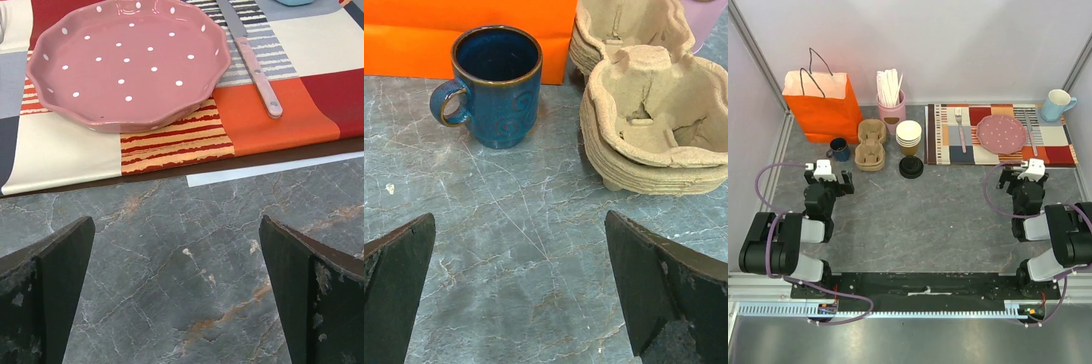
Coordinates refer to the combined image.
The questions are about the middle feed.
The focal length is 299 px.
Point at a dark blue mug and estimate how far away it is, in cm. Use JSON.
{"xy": [498, 85], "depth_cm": 19.1}
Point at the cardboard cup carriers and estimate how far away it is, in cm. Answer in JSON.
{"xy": [667, 122], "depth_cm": 24.1}
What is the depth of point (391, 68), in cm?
29.4
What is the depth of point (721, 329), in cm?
6.4
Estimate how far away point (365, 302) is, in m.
0.083
